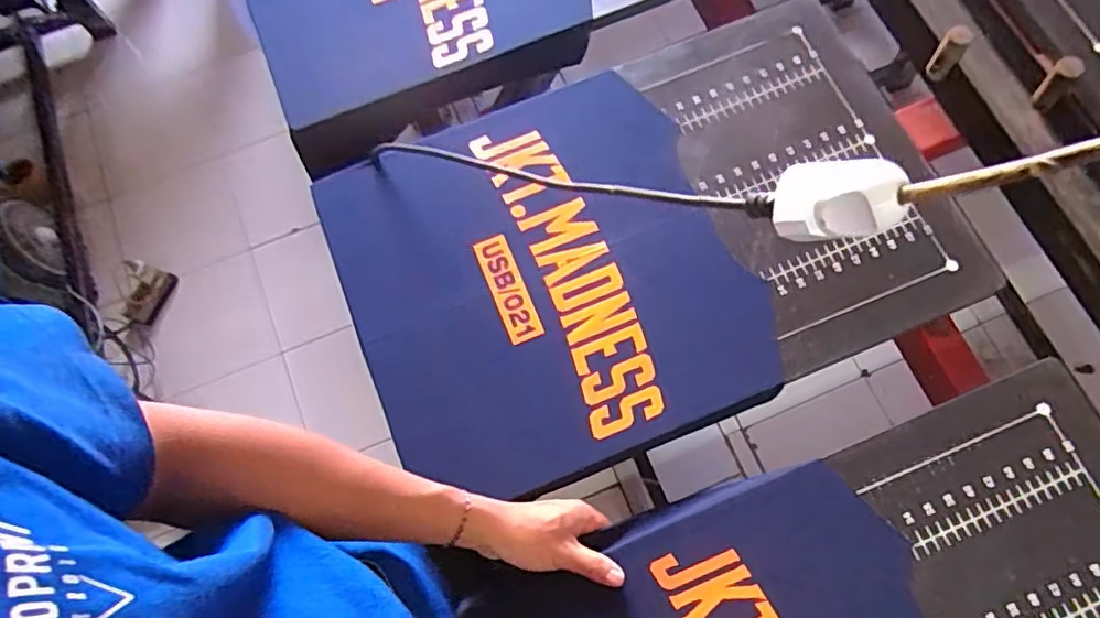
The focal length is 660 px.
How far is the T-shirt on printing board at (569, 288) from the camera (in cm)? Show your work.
Edge pixels: (387, 424), (762, 282)
Physical size ≈ 39.8 cm
Apparent size = √((762 − 387)² + (424 − 282)²) = 401 px
Depth = focal length × physical size ÷ apparent size = 660 × 39.8 ÷ 401 = 65.5 cm
